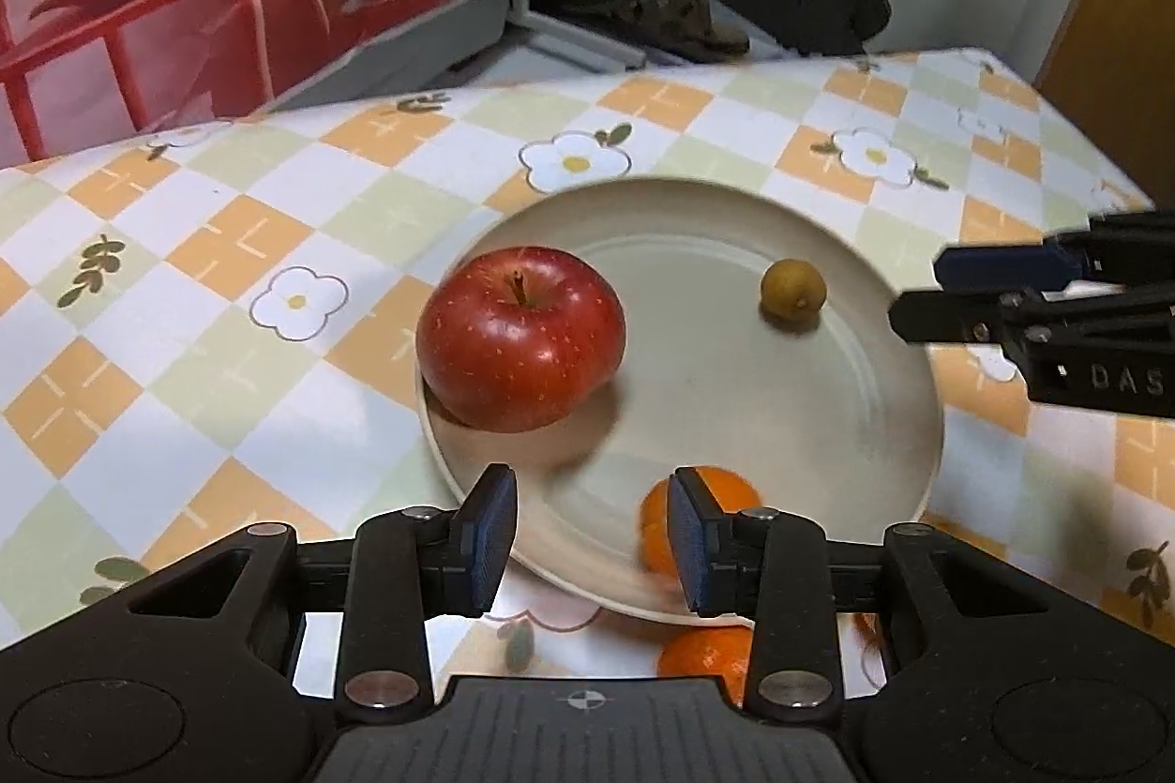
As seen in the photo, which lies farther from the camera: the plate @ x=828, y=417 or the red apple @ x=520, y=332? The plate.
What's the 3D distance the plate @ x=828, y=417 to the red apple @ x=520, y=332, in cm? Approx. 13.4 cm.
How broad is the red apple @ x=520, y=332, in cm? Approx. 6.5 cm.
